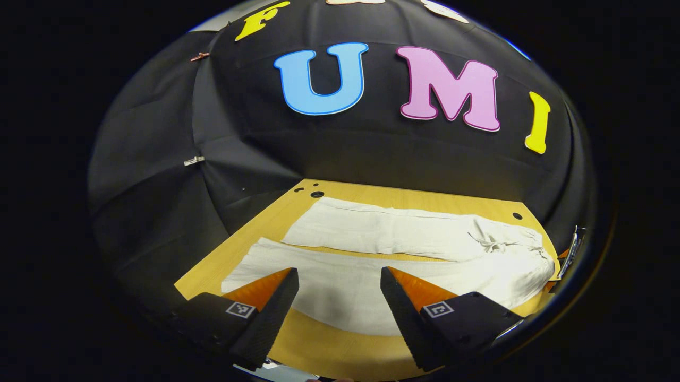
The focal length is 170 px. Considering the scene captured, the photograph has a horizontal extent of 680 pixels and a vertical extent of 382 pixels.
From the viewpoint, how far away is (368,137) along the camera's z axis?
536 mm

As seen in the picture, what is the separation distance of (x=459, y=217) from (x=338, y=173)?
0.501m

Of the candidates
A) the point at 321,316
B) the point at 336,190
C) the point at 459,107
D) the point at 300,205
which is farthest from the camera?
the point at 336,190

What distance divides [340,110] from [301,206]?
1.311 feet

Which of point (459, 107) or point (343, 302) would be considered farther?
point (459, 107)

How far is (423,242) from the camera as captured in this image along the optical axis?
38.9cm

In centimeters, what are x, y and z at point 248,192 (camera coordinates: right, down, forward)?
(-46.6, -1.1, 78.6)

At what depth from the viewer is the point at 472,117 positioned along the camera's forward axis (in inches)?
14.19

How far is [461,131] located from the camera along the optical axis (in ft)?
1.340

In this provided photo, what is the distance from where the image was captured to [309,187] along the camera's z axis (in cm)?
74.8

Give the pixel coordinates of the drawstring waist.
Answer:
(510, 243)

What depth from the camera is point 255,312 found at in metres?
0.066

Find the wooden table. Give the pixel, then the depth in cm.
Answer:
(276,217), 53.1 cm

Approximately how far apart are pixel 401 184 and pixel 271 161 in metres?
0.583

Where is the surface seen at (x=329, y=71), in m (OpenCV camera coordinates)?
(-0.032, -0.440, 0.405)

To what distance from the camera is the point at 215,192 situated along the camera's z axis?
2.244 ft

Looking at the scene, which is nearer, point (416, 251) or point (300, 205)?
point (416, 251)

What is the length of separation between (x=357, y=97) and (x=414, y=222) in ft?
1.517

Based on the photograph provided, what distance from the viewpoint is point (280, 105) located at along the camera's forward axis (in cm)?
52.8
